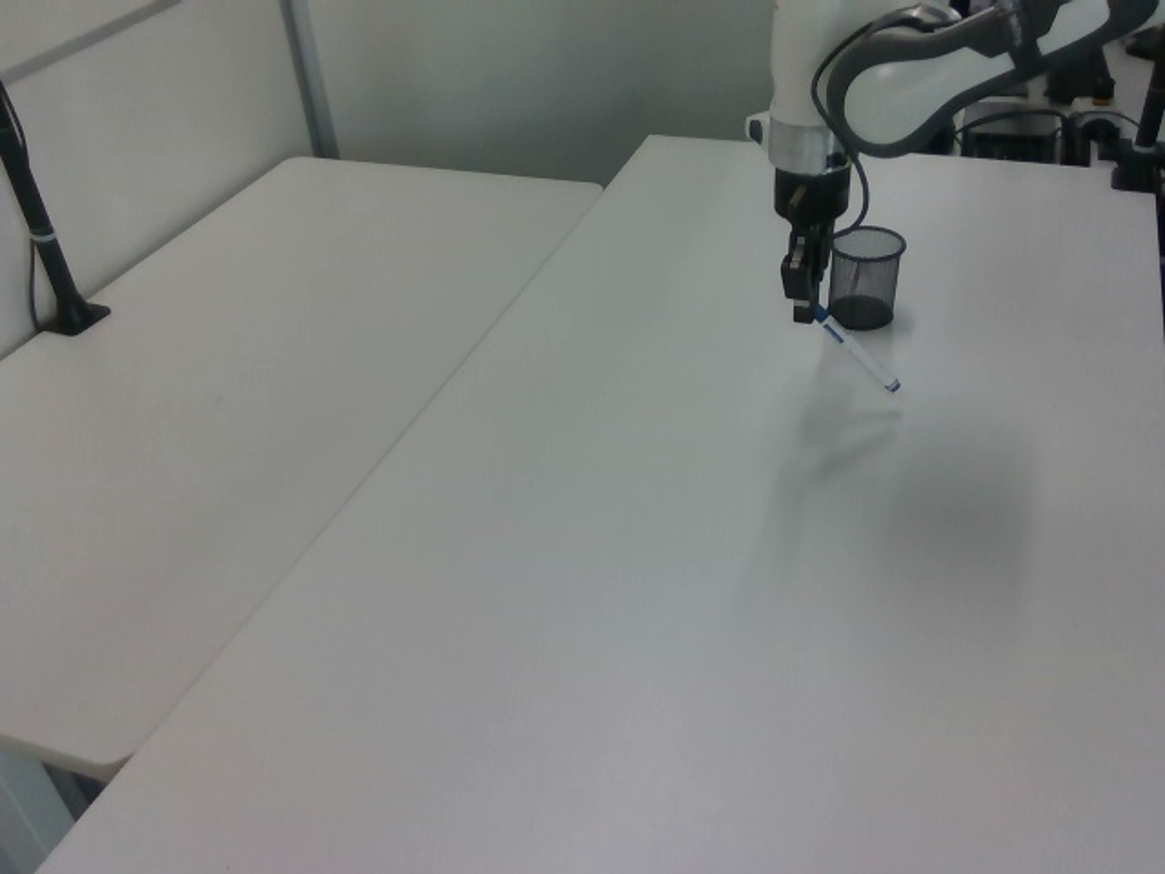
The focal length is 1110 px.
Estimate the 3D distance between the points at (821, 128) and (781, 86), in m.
0.054
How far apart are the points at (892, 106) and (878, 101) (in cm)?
1.3
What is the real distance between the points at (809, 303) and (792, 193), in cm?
13.1
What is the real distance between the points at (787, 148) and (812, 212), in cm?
7.0
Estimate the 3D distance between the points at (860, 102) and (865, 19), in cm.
11.9
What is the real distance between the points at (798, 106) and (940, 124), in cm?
15.8
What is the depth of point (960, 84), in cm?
89.0
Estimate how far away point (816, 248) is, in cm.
113.2
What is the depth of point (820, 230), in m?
1.134
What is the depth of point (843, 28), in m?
0.985
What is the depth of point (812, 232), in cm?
110.8
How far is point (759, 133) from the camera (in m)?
1.116
